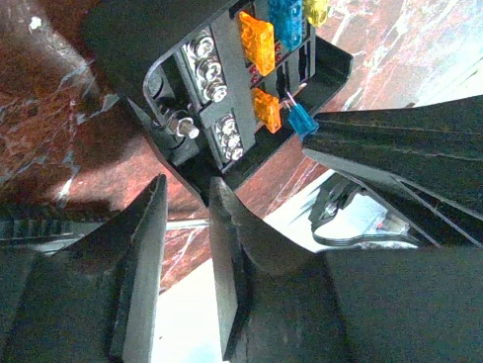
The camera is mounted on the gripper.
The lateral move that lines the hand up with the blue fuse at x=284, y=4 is 3 cm right.
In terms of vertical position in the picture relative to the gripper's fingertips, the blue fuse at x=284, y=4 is further up.
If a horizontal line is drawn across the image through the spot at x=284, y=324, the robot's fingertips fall above it.
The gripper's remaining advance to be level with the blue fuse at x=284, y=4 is 2 cm.
